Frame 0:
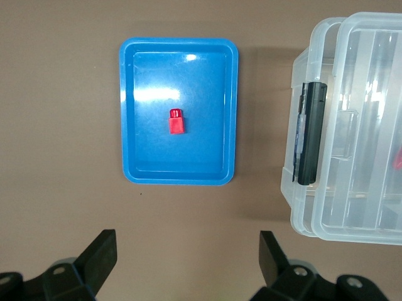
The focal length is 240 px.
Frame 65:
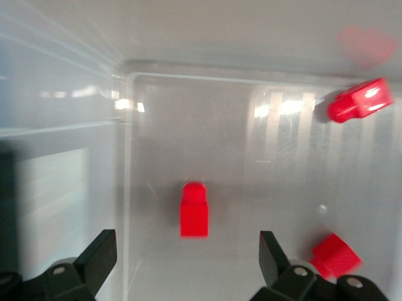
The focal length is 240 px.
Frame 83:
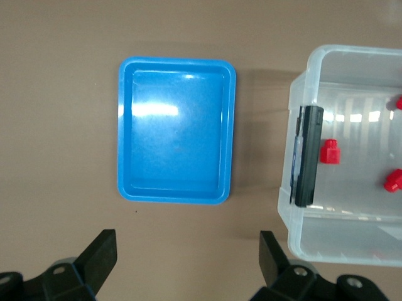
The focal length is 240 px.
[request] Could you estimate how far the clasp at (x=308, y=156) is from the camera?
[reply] about 41.8 centimeters
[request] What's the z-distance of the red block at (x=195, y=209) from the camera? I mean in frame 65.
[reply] about 26.4 centimeters
